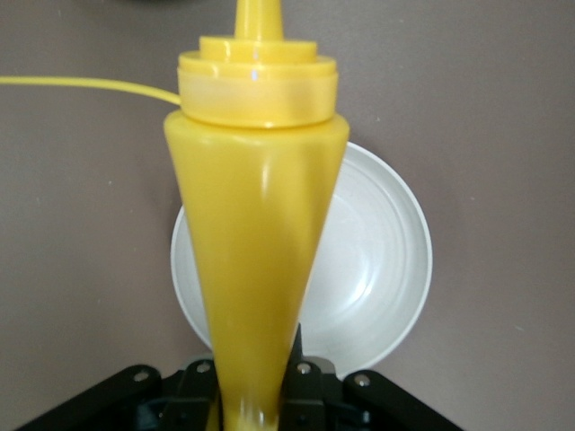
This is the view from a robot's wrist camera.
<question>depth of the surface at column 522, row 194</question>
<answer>approx. 273 millimetres</answer>
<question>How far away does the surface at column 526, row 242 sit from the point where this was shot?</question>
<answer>approx. 279 millimetres</answer>
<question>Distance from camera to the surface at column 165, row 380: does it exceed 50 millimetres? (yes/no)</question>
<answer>yes</answer>
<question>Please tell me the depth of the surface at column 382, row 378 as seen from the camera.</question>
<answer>approx. 111 millimetres</answer>
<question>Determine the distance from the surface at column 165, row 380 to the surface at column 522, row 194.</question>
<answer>approx. 284 millimetres</answer>
